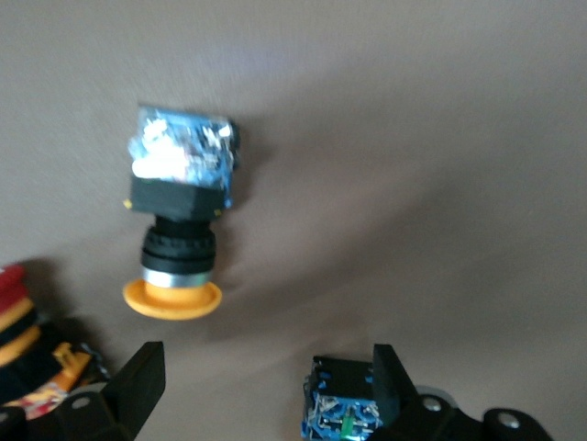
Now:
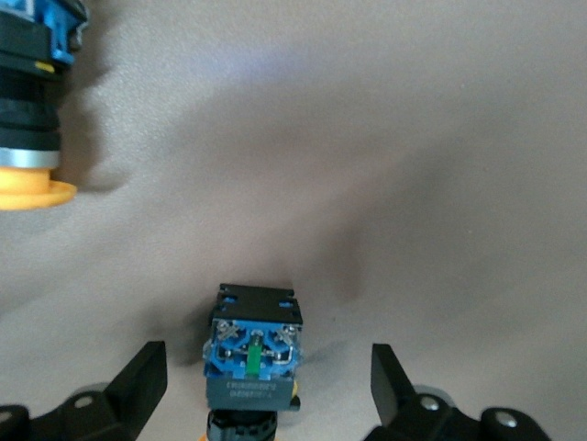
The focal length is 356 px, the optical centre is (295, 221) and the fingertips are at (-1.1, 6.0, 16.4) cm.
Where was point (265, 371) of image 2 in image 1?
[355, 436]
